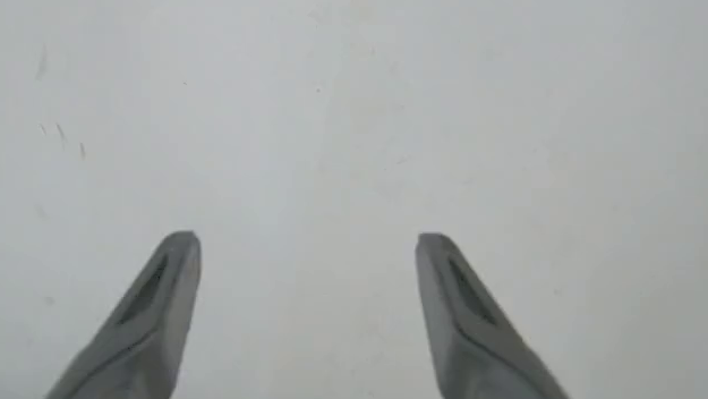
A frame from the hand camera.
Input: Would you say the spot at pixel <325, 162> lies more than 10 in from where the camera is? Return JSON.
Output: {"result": true}
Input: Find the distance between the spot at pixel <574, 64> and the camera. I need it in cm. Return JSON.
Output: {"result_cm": 47.8}
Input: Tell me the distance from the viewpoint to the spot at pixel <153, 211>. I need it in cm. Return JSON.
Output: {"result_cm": 48.9}
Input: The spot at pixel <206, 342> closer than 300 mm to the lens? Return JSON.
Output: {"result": false}
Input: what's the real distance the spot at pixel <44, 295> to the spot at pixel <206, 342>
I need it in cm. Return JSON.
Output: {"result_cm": 16.0}
